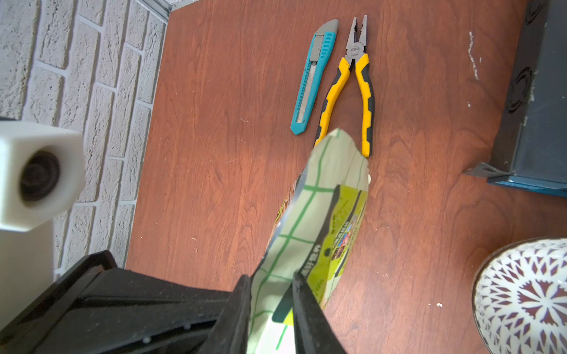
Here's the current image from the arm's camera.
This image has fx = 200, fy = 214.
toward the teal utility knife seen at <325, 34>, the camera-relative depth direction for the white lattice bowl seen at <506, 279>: farther
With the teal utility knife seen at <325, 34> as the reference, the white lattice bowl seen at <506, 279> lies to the right in the picture.
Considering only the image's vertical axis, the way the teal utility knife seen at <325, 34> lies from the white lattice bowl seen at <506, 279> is up.
